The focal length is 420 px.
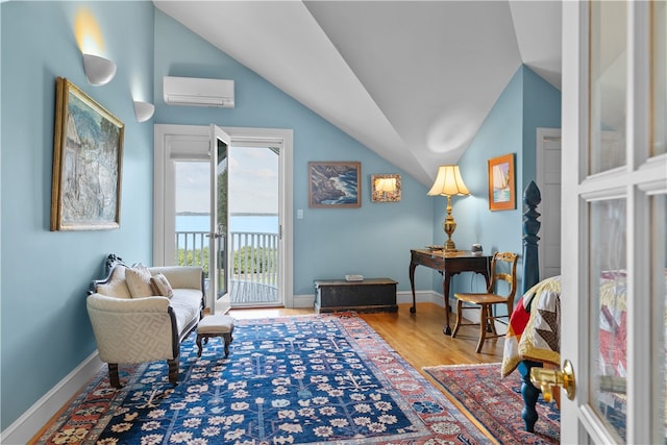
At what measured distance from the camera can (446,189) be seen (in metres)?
4.42

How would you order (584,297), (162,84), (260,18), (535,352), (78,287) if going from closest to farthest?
(584,297) → (535,352) → (78,287) → (260,18) → (162,84)

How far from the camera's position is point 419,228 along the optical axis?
5453mm

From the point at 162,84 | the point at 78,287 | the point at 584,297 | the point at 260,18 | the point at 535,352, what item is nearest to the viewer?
the point at 584,297

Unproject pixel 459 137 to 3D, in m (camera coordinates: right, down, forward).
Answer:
(1.32, -0.90, 4.45)

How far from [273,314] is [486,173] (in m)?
2.76

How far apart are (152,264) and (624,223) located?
4948 mm

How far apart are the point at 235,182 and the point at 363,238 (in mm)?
2025

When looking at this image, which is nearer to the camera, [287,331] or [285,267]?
[287,331]

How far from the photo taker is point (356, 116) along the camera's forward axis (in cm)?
459

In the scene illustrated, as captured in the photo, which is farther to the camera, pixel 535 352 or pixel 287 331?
pixel 287 331

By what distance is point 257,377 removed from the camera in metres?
2.85

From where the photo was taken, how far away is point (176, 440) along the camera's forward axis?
2.03 m

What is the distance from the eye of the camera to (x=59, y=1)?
8.34 ft

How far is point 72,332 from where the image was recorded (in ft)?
8.85

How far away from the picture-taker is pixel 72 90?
8.41 feet

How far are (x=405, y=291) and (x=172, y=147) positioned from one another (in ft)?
11.0

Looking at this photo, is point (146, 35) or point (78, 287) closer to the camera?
point (78, 287)

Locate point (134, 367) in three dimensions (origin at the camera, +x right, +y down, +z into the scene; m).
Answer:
(-1.45, 1.06, 3.09)

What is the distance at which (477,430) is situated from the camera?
2.12 meters

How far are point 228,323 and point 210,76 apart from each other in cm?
313

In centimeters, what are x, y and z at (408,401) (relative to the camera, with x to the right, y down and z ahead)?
(43, 104, 246)

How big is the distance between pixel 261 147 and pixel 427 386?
3599mm
